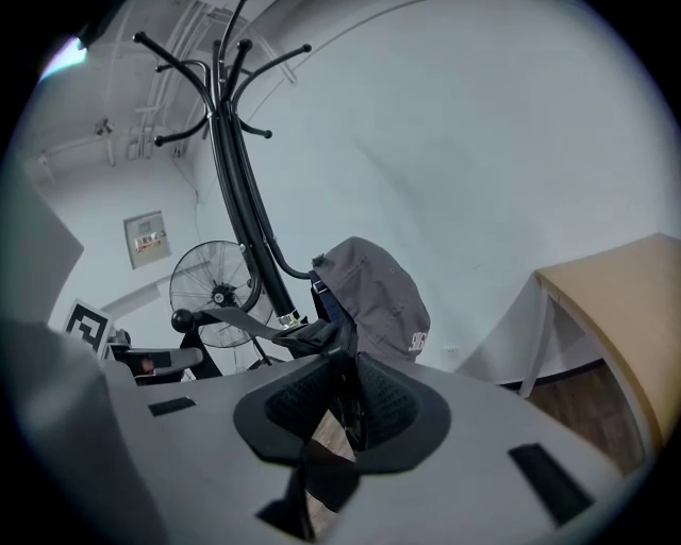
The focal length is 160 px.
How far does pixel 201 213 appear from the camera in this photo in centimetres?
168.6

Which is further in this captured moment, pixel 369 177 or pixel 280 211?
pixel 280 211

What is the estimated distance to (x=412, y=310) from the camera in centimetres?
19.2

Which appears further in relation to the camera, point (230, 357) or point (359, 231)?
point (230, 357)

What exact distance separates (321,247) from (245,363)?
2153 mm

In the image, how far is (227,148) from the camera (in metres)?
0.18

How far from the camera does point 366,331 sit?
206mm

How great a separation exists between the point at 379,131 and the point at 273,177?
67.1 centimetres

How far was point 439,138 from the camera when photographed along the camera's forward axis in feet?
1.43

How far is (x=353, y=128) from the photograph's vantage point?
0.57m

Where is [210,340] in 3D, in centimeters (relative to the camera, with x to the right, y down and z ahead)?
(-111.1, 53.3, 107.5)

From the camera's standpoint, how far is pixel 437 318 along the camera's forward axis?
25.69 inches

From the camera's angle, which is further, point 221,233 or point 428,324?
point 221,233

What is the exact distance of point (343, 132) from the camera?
1.945 feet

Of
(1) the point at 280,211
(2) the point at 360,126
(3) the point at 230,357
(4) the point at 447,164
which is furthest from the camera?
(3) the point at 230,357

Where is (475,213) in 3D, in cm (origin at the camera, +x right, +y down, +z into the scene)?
(47.6, -22.7, 46.4)

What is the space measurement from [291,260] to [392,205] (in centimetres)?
70.0

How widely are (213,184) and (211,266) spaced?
1066 millimetres

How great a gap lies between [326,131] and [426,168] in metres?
0.51

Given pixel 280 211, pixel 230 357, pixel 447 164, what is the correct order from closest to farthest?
pixel 447 164 < pixel 280 211 < pixel 230 357

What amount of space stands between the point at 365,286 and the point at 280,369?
14.7 cm

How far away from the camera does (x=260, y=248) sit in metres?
0.21

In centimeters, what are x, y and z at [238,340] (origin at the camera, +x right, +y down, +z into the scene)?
(-91.6, 56.1, 122.4)
